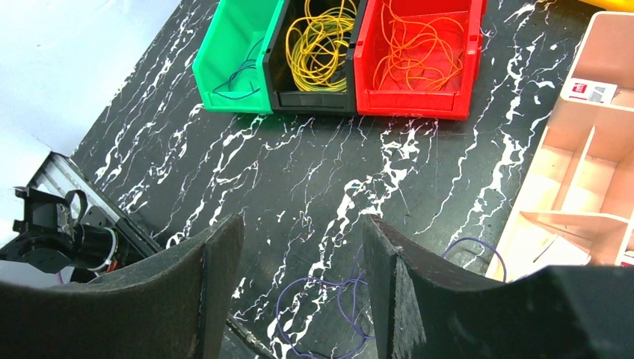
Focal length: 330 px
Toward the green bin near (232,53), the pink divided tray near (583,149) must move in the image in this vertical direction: up.
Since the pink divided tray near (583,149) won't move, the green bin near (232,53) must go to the right in the image to meet it.
